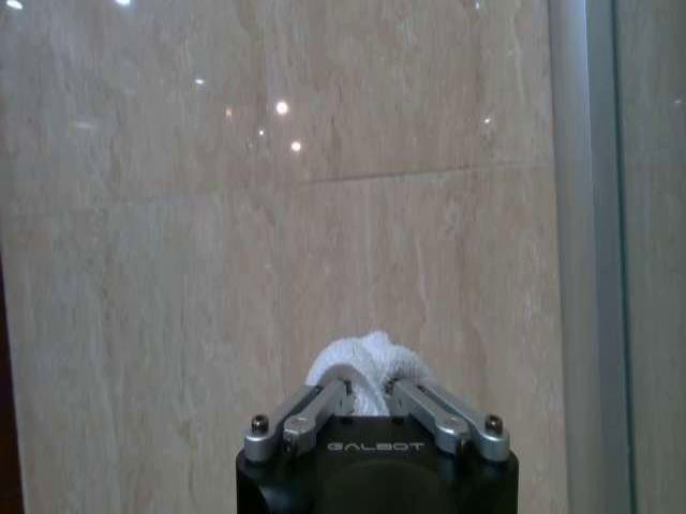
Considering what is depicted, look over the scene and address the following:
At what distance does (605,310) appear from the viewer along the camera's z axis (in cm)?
28.0

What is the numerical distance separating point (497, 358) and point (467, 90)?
18.6cm

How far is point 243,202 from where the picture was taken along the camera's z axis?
315mm

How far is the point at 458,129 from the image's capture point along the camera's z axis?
316mm

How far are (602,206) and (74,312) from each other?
1.519 ft

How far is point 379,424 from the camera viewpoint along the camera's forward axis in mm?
142

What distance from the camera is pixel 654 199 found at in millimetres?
309

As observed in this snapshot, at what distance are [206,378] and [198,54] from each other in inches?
8.73

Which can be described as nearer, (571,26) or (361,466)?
(361,466)

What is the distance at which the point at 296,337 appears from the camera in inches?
12.42

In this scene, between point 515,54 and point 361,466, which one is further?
point 515,54

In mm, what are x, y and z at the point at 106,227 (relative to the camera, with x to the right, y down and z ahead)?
(-220, -24, 314)

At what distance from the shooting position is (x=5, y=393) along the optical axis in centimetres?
30.6

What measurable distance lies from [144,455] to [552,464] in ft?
1.236

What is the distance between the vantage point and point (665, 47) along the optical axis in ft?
1.017

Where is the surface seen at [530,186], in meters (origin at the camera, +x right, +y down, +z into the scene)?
(0.167, -0.052, 0.316)

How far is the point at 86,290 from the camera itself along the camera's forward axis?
314mm

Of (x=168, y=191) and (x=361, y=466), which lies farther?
(x=168, y=191)

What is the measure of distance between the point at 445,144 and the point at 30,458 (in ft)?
1.431

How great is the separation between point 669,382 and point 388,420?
0.303 m

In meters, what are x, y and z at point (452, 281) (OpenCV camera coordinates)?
(0.096, 0.013, 0.316)
